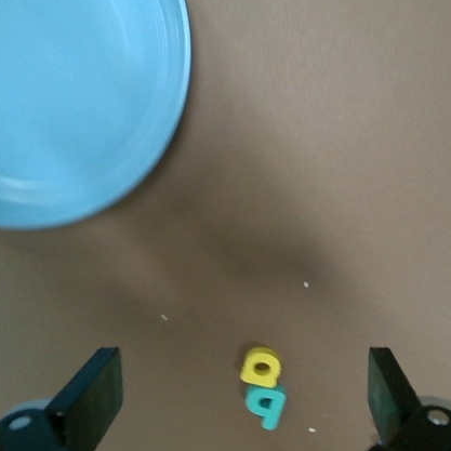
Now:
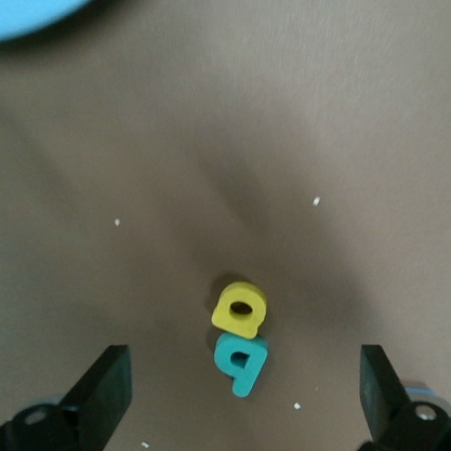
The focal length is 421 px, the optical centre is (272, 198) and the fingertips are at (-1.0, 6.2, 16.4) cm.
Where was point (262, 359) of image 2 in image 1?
[282, 401]
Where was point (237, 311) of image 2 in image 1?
[259, 369]
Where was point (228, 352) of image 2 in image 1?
[256, 398]
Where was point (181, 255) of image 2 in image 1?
[213, 334]
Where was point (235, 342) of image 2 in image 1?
[260, 391]
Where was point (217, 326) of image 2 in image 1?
[245, 381]
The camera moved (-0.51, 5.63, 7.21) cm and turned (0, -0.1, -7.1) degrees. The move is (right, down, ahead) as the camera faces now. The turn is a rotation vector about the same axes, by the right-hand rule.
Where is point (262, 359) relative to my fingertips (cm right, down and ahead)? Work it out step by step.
Same point in image 1: (282, 401)
Lens distortion: small
Corrected for the turn = (282, 401) rotated by (0, 0.1, 7.1) degrees = (258, 401)
Shift in y = 401 - 359 = 42 px
Pixels from centre = 401 - 198 = 203 px
Depth = (focal length * move down - pixels from centre * move ahead) / shift = (421 * 5.63 - 203 * 7.21) / 42 = (2370.23 - 1463.63) / 42 = 906.6 / 42 = 21.6 cm
Right of the camera = (x - centre x) * depth / focal length = (262 - 272) * 21.6 / 421 = -0.5 cm
Down from the camera = (y - centre y) * depth / focal length = (359 - 198) * 21.6 / 421 = 8.3 cm
Offset = (right, down, depth) - fingertips = (-0.5, 8.3, 21.6) - (-1.0, 6.2, 16.4) = (0.5, 2.1, 5.2) cm
Between the fingers? no
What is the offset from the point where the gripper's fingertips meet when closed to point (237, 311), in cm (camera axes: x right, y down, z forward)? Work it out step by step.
Same point in image 1: (259, 369)
Lens distortion: small
Corrected for the turn = (259, 369) rotated by (0, 0.1, 7.1) degrees = (239, 366)
Shift in y = 366 - 311 = 55 px
Pixels from centre = 366 - 198 = 168 px
Depth = (focal length * move down - pixels from centre * move ahead) / shift = (421 * 5.63 - 168 * 7.21) / 55 = (2370.23 - 1211.28) / 55 = 1158.95 / 55 = 21.1 cm
Right of the camera = (x - centre x) * depth / focal length = (237 - 272) * 21.1 / 421 = -1.8 cm
Down from the camera = (y - centre y) * depth / focal length = (311 - 198) * 21.1 / 421 = 5.7 cm
Offset = (right, down, depth) - fingertips = (-1.8, 5.7, 21.1) - (-1.0, 6.2, 16.4) = (-0.8, -0.5, 4.7) cm
Between the fingers? no
